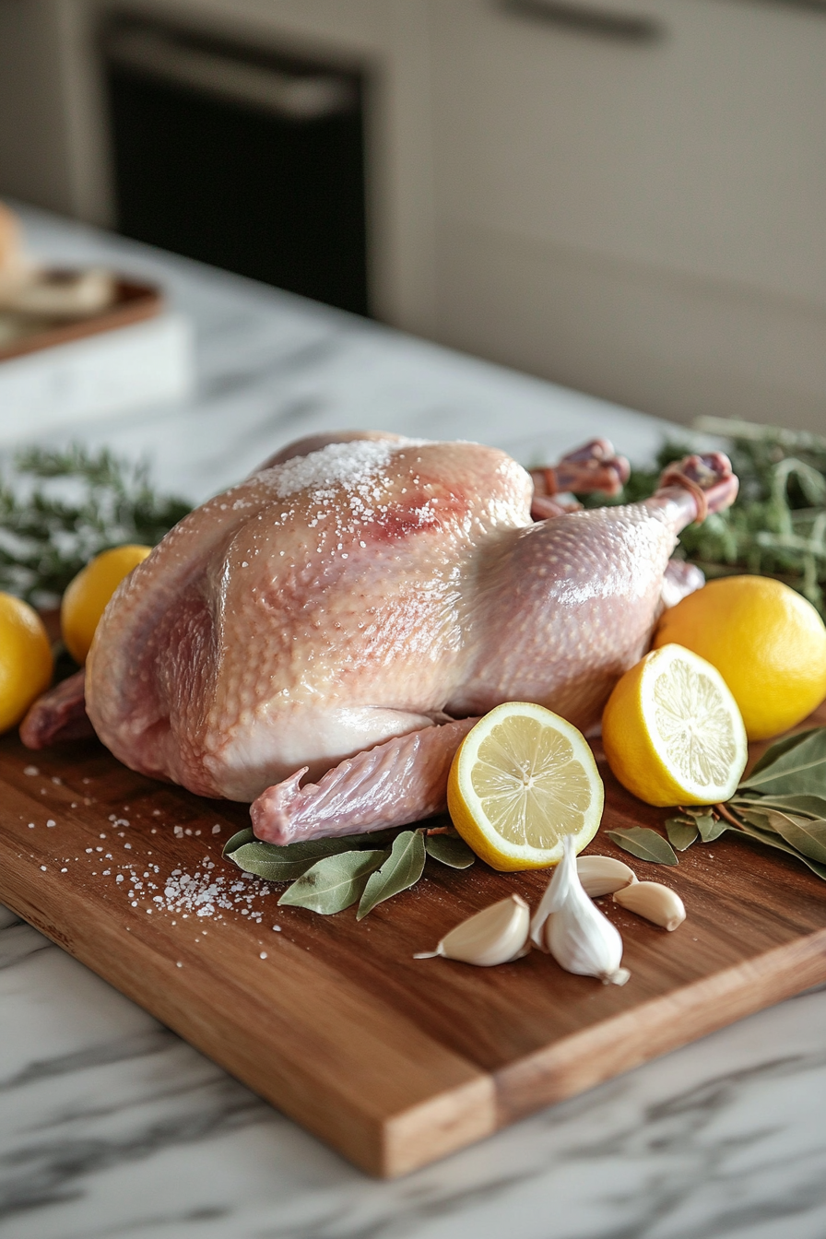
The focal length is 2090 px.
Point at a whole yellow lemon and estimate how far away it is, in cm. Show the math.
Position in the image: (94, 595)
Opposite edges: (64, 644), (128, 543)
Size in pixels = √((128 − 64)² + (644 − 543)²) = 120 px
Actual size ≈ 5.0 cm
Depth = focal length × actual size ÷ size in pixels = 2090 × 5.0 ÷ 120 = 87.1 cm
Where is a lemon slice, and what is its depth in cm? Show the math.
Position in the image: (524, 787)
Opposite edges: (522, 702), (526, 867)
Size in pixels = √((526 − 522)² + (867 − 702)²) = 165 px
Actual size ≈ 5.8 cm
Depth = focal length × actual size ÷ size in pixels = 2090 × 5.8 ÷ 165 = 73.5 cm
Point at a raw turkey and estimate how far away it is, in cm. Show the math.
Position in the image: (381, 622)
Opposite edges: (24, 731), (732, 498)
Size in pixels = √((732 − 24)² + (731 − 498)²) = 745 px
Actual size ≈ 27.3 cm
Depth = focal length × actual size ÷ size in pixels = 2090 × 27.3 ÷ 745 = 76.6 cm
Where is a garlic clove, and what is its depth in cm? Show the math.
Position in the image: (580, 926)
Opposite edges: (565, 839), (606, 984)
Size in pixels = √((606 − 565)² + (984 − 839)²) = 151 px
Actual size ≈ 4.9 cm
Depth = focal length × actual size ÷ size in pixels = 2090 × 4.9 ÷ 151 = 67.8 cm
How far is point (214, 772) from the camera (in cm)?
75.0
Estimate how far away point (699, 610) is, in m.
0.815
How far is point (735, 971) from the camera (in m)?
0.680
